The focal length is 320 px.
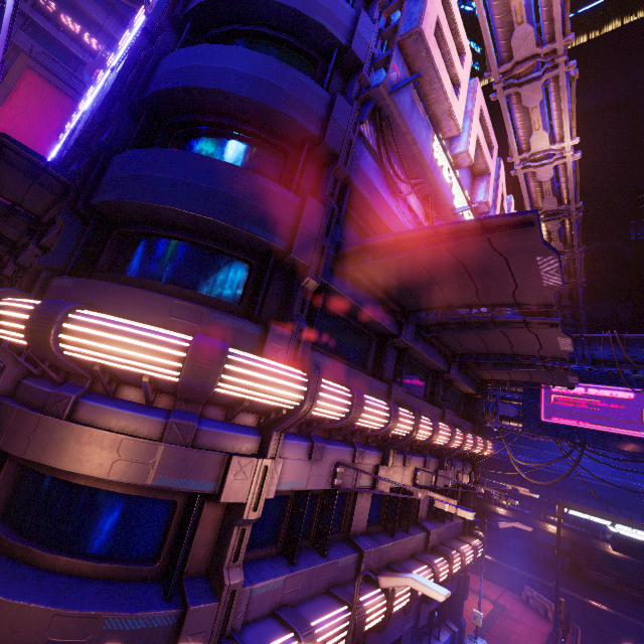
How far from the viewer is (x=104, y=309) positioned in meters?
5.59

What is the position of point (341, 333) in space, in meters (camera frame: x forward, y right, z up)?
(9.46, 0.58, -0.34)

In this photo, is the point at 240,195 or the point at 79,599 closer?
the point at 79,599

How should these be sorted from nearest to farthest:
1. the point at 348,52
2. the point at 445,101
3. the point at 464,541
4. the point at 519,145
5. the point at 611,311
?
1. the point at 348,52
2. the point at 445,101
3. the point at 464,541
4. the point at 519,145
5. the point at 611,311

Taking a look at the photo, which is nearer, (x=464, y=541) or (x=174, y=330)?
(x=174, y=330)

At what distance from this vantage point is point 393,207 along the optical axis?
409 inches

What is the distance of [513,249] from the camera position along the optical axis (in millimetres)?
6316

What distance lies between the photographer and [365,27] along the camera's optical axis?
8.66m

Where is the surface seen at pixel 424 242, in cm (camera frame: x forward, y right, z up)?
(666, 211, 166)

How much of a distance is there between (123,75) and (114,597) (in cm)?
1215

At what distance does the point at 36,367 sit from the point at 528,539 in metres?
47.8

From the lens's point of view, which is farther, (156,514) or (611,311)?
(611,311)

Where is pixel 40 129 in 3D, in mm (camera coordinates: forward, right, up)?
(21859, -19093, 13081)

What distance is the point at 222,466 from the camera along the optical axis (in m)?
5.59

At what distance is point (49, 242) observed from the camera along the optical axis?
384 inches

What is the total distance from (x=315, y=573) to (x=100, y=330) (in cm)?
710

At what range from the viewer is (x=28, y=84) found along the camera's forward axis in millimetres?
21375

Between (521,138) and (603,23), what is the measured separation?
84729mm

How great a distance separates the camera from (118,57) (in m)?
10.8

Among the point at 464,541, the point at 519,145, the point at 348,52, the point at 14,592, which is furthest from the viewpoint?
the point at 519,145

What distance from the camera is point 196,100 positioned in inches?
284

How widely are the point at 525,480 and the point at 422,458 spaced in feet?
131

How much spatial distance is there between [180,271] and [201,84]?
13.7 ft
